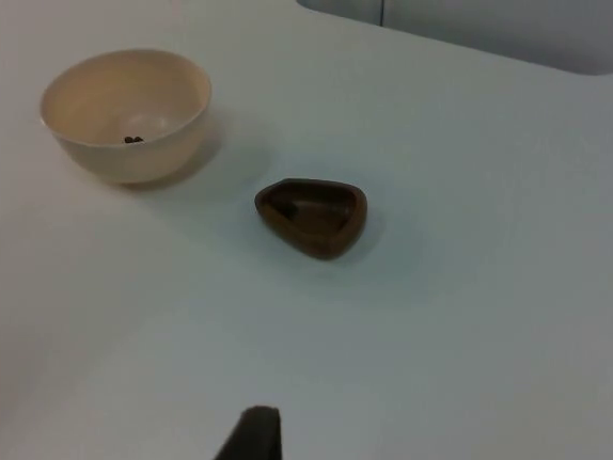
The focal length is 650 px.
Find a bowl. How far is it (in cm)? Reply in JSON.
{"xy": [148, 96], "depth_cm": 62.4}
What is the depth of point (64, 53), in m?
0.735
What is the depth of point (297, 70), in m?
0.703
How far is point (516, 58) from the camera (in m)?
0.742
